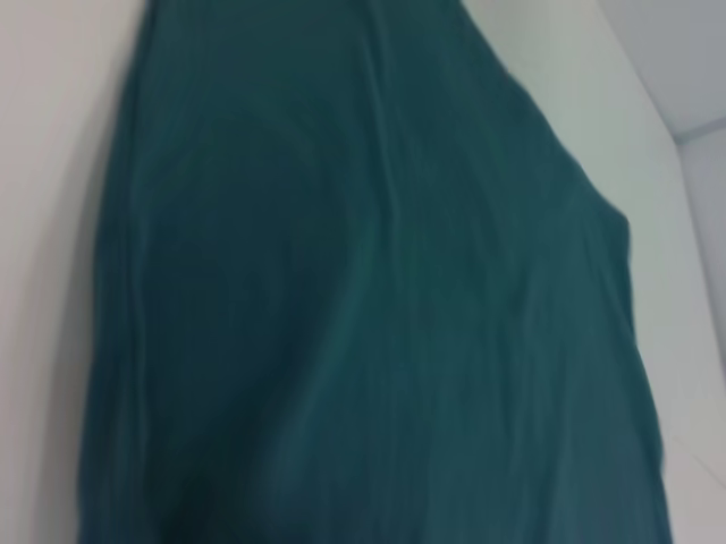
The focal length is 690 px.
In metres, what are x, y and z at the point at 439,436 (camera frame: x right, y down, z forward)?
(0.040, 0.077, 0.332)

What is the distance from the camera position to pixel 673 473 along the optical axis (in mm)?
623

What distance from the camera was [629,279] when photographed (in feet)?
2.114

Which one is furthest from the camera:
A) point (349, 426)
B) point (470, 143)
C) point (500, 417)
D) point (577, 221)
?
point (577, 221)

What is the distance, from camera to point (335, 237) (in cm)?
30.6

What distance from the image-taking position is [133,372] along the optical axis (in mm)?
208

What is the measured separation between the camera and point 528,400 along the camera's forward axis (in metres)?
0.416

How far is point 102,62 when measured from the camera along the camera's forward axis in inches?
9.27

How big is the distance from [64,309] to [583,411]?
384mm

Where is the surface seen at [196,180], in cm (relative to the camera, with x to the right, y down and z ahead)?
(-5.7, -3.5, 25.0)

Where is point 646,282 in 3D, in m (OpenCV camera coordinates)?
(0.309, 0.006, 0.741)

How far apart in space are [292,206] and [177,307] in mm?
80

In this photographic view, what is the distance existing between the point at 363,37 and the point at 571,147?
33.8cm

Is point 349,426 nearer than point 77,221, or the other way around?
point 77,221

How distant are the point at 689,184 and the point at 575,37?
1.423 ft

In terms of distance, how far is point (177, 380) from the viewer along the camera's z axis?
0.219 meters

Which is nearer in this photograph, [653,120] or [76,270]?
[76,270]

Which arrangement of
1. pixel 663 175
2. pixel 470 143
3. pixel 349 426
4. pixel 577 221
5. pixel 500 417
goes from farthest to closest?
pixel 663 175 > pixel 577 221 > pixel 470 143 > pixel 500 417 > pixel 349 426

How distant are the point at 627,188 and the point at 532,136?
0.929 ft

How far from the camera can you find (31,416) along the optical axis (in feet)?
0.604

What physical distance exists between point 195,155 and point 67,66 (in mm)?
51

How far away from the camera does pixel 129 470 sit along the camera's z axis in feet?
0.652

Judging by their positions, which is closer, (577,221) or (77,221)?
(77,221)
